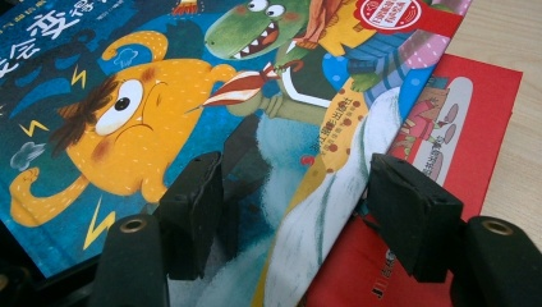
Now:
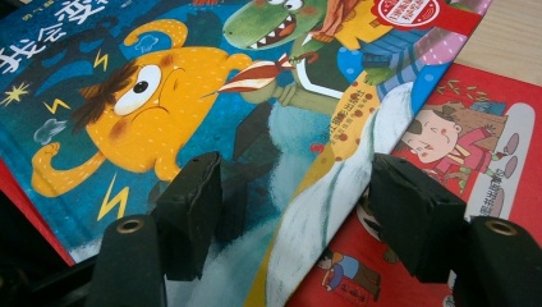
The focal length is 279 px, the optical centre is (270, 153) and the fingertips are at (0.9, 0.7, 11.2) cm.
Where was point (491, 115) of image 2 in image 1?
[435, 89]
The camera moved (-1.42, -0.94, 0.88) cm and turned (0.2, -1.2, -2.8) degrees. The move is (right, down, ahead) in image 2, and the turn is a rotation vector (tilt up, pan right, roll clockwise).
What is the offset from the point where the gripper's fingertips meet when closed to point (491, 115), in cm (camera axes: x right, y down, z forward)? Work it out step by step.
Same point in image 1: (435, 89)
Lens distortion: small
Without the rotation = (435, 89) rotated by (-0.2, 1.2, 2.8) degrees = (446, 98)
Disparity in x = 446 - 491 = -45 px
Pixels from centre = 446 - 270 = 176 px
Depth = (focal length * move right - pixels from centre * move ahead) / disparity = (279 * (-1.42) - 176 * 0.88) / (-45) = (-396.18 - 154.88) / (-45) = -551.06 / (-45) = 12.2 cm
Right of the camera = (x - centre x) * depth / focal length = (491 - 270) * 12.2 / 279 = 9.7 cm
Down from the camera = (y - centre y) * depth / focal length = (115 - 153) * 12.2 / 279 = -1.7 cm
Offset = (right, down, depth) - fingertips = (9.7, -1.7, 12.2) - (0.9, 0.7, 11.2) = (8.8, -2.4, 1.0) cm
If I closed now, would that point be between the fingertips? no
